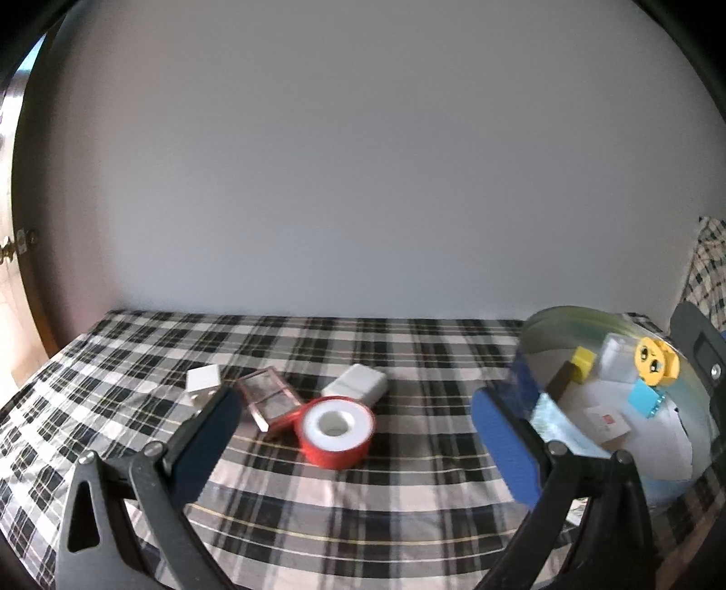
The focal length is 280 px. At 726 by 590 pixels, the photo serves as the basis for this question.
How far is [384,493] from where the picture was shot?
15.3 centimetres

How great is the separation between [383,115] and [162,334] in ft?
1.36

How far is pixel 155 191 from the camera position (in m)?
0.32

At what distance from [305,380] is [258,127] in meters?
0.31

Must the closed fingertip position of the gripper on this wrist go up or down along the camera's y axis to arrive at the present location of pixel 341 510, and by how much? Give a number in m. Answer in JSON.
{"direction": "down", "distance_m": 0.089}

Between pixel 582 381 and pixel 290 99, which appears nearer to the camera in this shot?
pixel 582 381

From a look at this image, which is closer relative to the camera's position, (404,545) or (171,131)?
(404,545)

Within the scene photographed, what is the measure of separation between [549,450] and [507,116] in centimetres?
37.7

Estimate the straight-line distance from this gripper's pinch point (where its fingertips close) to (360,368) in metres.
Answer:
0.12

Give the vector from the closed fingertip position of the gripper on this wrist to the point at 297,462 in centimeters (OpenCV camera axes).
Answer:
(-4.1, 7.3, 4.5)

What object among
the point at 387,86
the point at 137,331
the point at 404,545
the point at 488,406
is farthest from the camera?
the point at 137,331

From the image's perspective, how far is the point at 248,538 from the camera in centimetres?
11.5

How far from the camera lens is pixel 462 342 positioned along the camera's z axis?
0.32m

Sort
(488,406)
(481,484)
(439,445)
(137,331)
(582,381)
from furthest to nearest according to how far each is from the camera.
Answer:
1. (137,331)
2. (582,381)
3. (439,445)
4. (481,484)
5. (488,406)

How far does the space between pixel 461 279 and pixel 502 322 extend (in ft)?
0.31

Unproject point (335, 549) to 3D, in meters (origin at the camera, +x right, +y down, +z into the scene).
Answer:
(-0.012, 0.135, 0.115)

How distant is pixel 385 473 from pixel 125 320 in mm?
473

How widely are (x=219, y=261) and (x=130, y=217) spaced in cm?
20.0

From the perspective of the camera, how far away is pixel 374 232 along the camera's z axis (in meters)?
0.34

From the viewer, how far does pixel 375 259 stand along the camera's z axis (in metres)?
0.35

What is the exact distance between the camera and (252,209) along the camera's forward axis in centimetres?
33.1

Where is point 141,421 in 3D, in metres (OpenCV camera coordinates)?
(-0.198, 0.102, 0.186)

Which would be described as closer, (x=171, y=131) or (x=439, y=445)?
(x=439, y=445)

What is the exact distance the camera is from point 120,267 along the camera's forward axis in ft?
1.21

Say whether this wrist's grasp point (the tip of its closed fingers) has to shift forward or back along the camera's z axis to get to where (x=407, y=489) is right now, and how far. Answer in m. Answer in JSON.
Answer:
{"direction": "forward", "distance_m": 0.025}

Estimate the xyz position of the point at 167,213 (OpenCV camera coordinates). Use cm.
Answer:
(-28.3, -14.6, 33.1)

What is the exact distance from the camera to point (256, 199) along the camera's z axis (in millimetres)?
324
